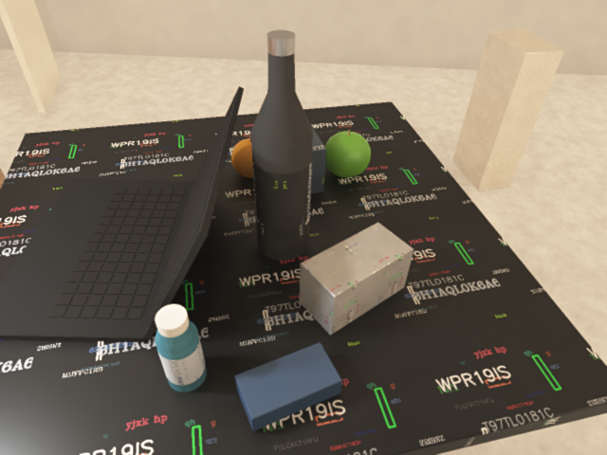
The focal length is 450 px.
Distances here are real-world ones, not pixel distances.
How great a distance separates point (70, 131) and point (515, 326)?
2.835 feet

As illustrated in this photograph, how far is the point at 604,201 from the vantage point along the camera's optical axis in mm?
1975

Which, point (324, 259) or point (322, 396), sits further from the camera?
point (324, 259)

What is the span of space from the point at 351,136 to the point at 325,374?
42.1 cm

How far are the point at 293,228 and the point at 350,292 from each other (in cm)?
13.3

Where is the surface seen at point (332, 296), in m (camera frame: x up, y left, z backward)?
(-0.077, -0.033, -0.507)

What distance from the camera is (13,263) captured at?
24.80 inches

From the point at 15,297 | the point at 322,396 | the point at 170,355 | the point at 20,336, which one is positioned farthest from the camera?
the point at 15,297

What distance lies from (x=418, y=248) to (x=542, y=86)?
4.570 feet

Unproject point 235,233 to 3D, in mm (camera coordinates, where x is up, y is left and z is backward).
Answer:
(-9, 103, -686)

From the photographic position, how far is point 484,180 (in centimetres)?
197.0

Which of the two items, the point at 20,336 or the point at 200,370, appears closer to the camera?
the point at 200,370

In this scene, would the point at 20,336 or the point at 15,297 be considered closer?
the point at 20,336

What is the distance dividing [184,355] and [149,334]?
96 millimetres

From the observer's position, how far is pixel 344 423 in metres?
0.471

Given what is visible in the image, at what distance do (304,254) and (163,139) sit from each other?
41.6 cm

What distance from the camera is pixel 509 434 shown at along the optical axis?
0.487 m

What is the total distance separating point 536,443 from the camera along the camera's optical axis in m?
1.184

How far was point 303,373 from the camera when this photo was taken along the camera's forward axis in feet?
1.580

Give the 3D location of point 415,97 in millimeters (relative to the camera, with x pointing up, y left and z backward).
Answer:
(782, -674, -2703)

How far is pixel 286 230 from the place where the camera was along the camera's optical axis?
608 millimetres

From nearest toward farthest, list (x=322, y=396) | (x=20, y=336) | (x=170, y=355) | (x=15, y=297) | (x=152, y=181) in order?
(x=170, y=355)
(x=322, y=396)
(x=20, y=336)
(x=15, y=297)
(x=152, y=181)

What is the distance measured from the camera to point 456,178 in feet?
6.819
